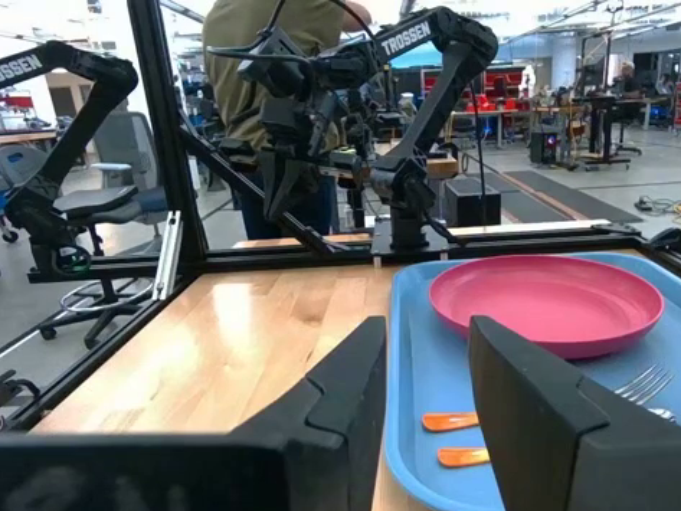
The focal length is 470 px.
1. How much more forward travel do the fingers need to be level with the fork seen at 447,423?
7.7 inches.
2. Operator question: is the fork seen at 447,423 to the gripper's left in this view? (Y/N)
N
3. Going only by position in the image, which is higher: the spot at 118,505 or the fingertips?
The fingertips.
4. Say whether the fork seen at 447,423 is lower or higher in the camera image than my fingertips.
Lower.
